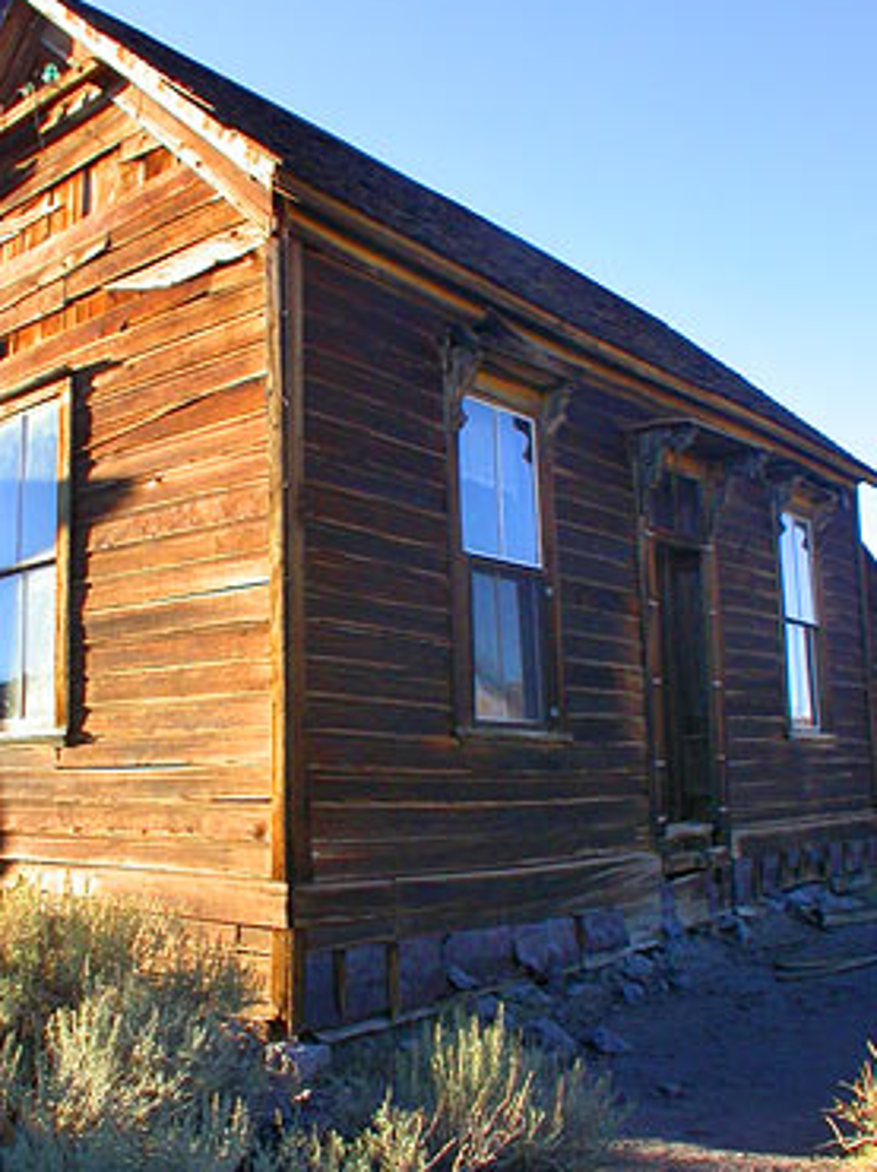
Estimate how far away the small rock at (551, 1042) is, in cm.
681.6
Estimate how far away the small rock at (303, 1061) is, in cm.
566.0
